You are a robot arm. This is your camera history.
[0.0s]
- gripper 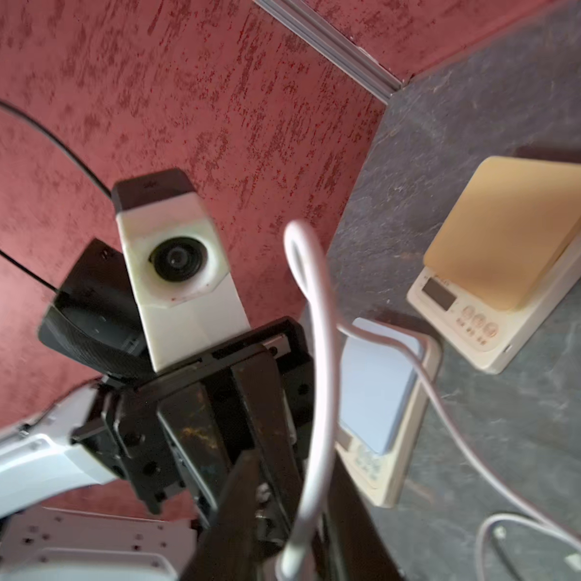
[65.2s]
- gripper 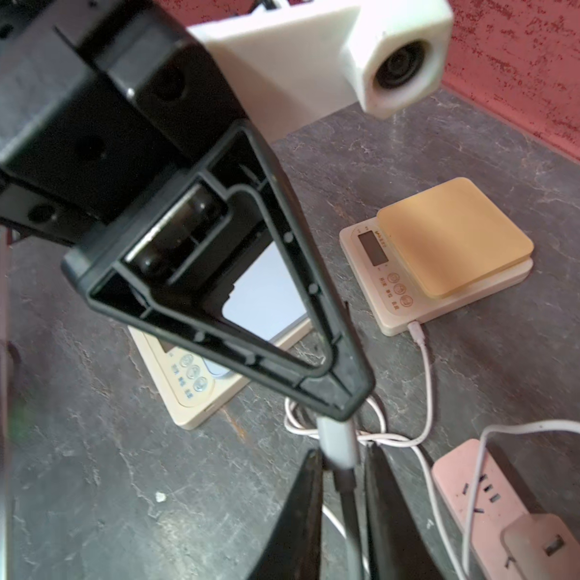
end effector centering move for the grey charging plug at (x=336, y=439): Left: 0.1 cm and up: 1.1 cm.
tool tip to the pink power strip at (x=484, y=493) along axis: 8.2 cm.
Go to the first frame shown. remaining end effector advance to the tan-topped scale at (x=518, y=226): 22.2 cm.
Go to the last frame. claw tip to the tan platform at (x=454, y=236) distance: 29.7 cm.
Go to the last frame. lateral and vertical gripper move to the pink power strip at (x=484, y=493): Right: 10.1 cm and down: 13.8 cm.
